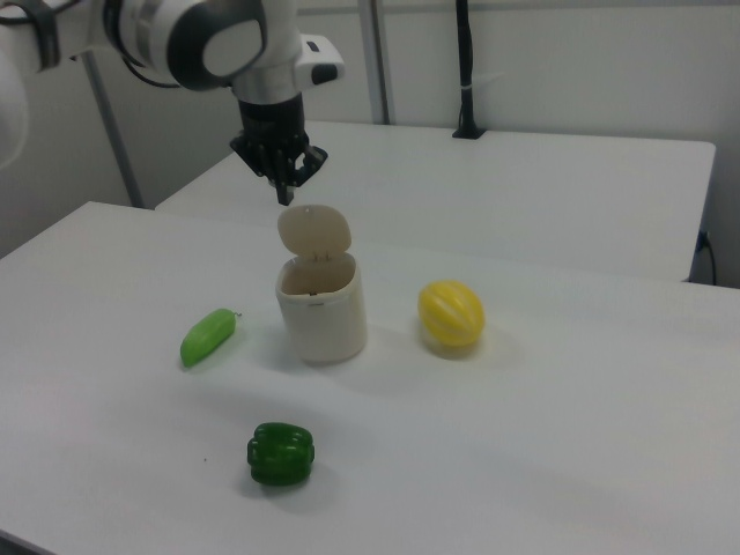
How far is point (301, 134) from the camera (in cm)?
84.0
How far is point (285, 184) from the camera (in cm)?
90.2
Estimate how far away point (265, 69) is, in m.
0.744
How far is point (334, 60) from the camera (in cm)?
78.4
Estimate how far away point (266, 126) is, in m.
0.806
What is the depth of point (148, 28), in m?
0.650
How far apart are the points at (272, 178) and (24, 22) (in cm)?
34.6
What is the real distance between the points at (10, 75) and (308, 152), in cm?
37.1
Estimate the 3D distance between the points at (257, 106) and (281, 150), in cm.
7.1
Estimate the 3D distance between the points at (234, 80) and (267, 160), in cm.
12.9
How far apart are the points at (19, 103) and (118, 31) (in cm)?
17.0
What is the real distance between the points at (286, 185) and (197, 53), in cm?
27.5
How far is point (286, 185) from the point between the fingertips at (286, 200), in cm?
4.4
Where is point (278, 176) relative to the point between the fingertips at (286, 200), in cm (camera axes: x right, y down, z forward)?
-0.6, -2.7, -3.7
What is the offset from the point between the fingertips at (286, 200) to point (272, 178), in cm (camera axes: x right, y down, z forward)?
-1.3, -2.4, -4.0
